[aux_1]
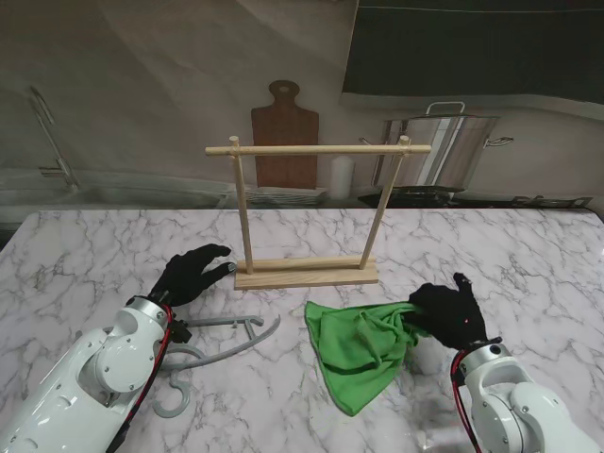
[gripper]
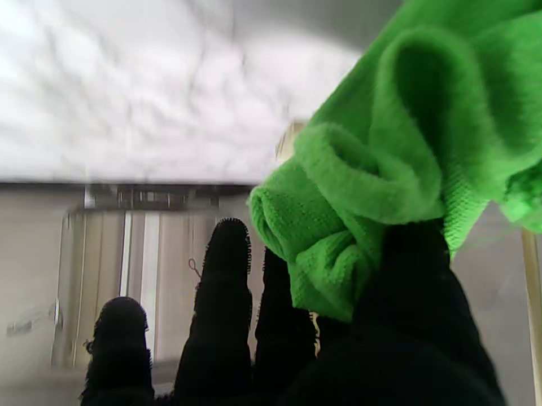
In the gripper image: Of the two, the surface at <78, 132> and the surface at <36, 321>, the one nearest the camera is the surface at <78, 132>.
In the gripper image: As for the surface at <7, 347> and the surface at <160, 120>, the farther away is the surface at <7, 347>.
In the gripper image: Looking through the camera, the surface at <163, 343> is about 48 centimetres away.
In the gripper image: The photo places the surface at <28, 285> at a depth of 46 centimetres.
